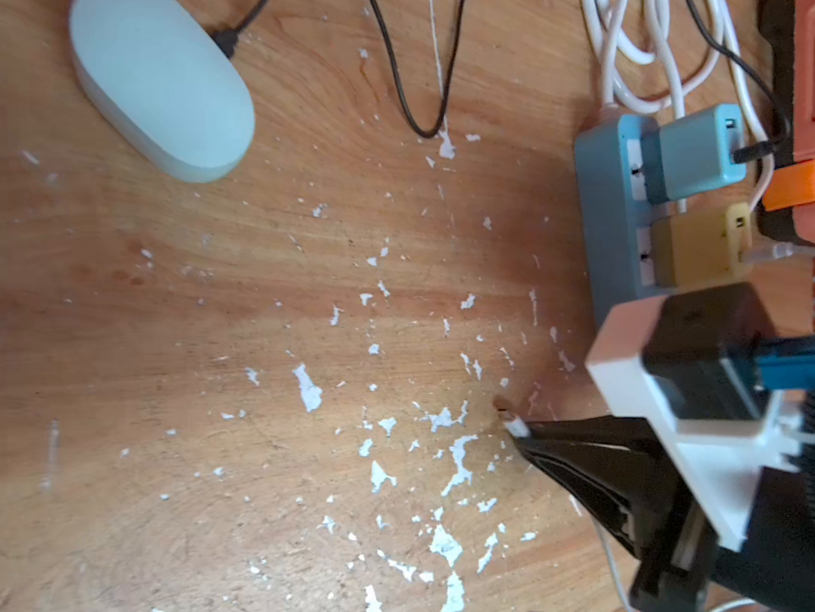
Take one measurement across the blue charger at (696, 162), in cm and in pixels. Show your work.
Real size ≈ 4.1 cm
Edges: (684, 117), (705, 191)
Size in the image = √((705 - 684)² + (191 - 117)²) = 77 px
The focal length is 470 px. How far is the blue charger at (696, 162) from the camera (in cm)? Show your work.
Depth = focal length × real size / size in the image = 470 × 4.1 / 77 = 25.0 cm
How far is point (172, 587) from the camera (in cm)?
17.7
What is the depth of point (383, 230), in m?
0.225
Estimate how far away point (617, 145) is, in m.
0.279
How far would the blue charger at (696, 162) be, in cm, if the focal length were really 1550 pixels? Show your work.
Depth = focal length × real size / size in the image = 1550 × 4.1 / 77 = 82.5 cm
